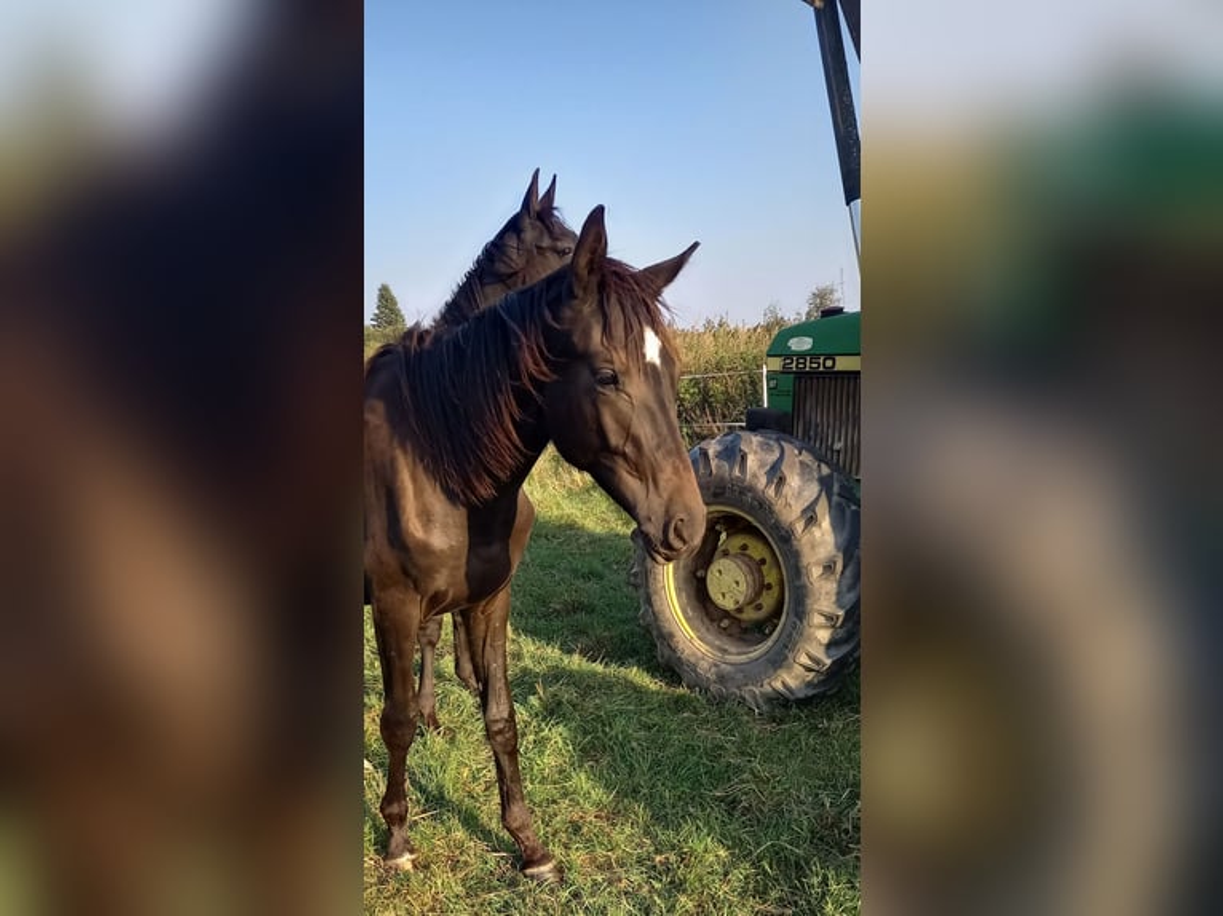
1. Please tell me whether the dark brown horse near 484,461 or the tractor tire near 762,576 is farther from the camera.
It would be the tractor tire.
